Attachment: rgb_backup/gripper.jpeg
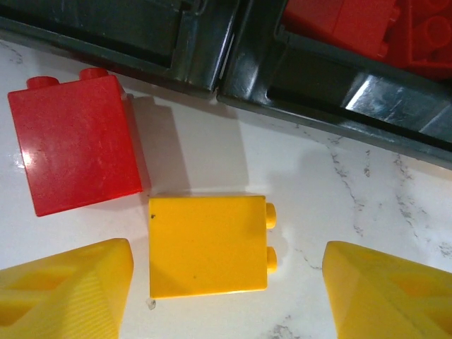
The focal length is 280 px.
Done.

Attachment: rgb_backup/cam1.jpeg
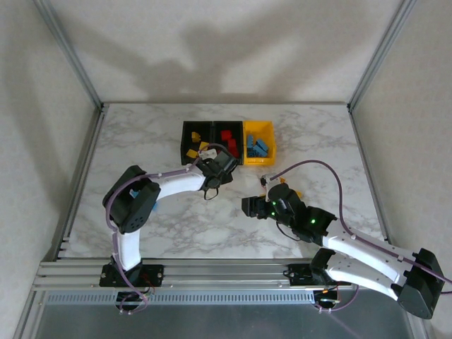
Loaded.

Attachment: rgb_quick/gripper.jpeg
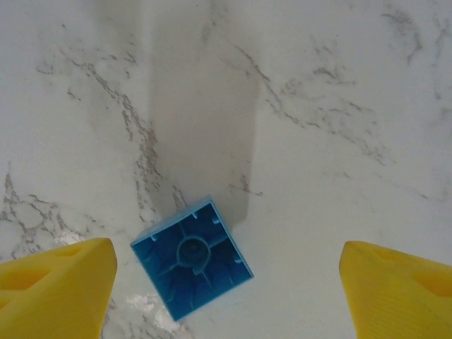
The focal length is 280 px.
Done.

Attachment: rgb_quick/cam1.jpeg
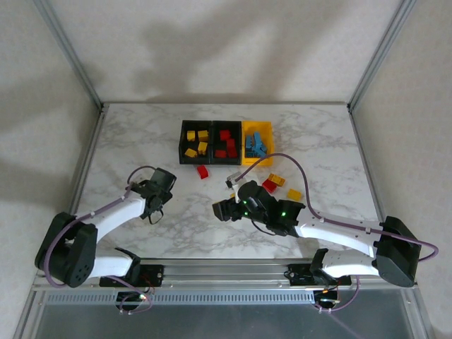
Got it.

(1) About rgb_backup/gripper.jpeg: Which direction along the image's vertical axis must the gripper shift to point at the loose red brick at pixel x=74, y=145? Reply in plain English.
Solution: Up, as the camera sees it.
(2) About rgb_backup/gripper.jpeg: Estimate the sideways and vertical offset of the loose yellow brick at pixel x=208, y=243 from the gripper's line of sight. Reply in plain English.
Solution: Correction is 0.2 in left and 0.3 in up.
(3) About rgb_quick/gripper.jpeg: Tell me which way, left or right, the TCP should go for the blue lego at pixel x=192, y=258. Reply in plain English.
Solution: Pretty sure it's left.
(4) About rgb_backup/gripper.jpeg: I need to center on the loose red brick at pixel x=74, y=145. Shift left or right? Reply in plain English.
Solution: Should be left.
